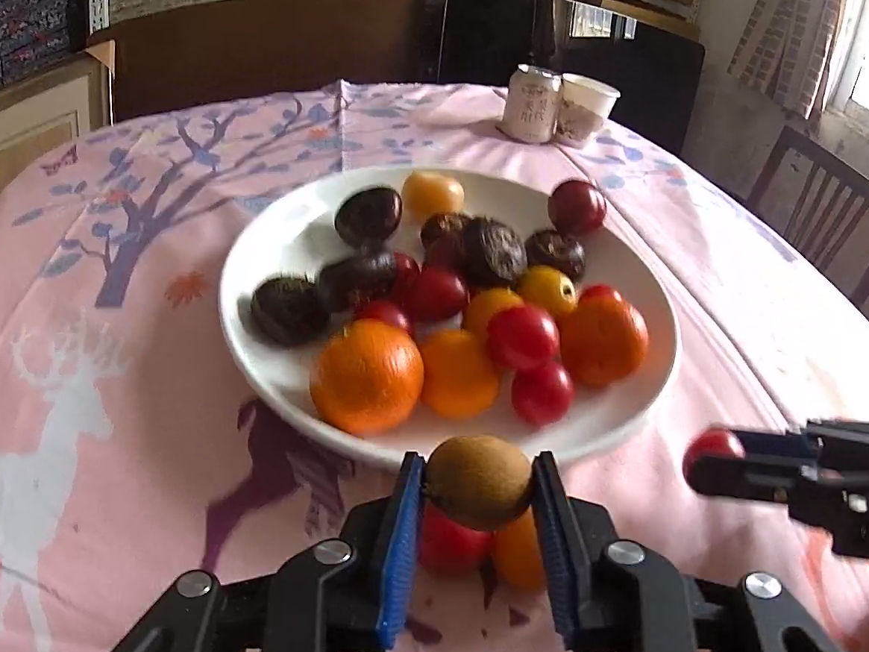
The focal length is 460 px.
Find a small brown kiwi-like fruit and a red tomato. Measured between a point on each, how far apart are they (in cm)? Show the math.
Small brown kiwi-like fruit: at (477, 477), depth ~ 11.0 cm
Red tomato: at (576, 204), depth ~ 28.9 cm
Gap in the image plane ~ 14.5 cm
Depth gap = 28.9 - 11.0 = 17.9 cm
Straight-line distance = sqrt(gap in the image plane**2 + depth gap**2) = sqrt(14.5**2 + 17.9**2) = 23.0 cm
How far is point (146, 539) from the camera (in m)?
0.144
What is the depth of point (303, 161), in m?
0.395
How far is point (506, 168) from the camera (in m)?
0.442
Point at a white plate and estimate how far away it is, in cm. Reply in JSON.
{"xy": [290, 238], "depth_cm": 26.0}
